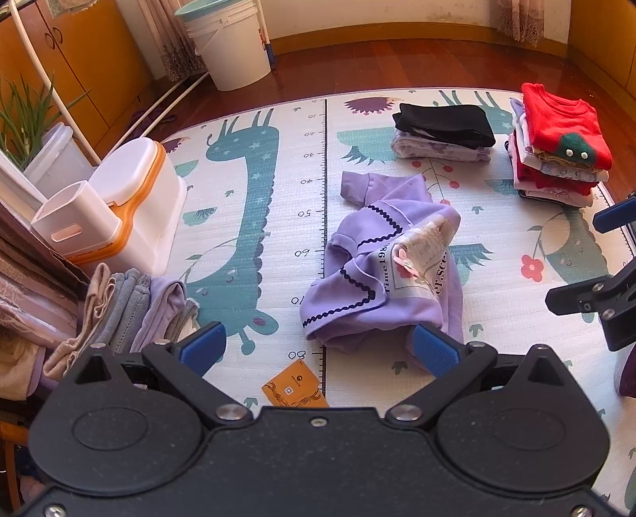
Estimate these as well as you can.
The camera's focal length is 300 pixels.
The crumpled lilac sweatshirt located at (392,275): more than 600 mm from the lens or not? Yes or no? no
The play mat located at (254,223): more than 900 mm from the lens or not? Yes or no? no
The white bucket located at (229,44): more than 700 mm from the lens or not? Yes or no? yes
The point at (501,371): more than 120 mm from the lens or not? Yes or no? no
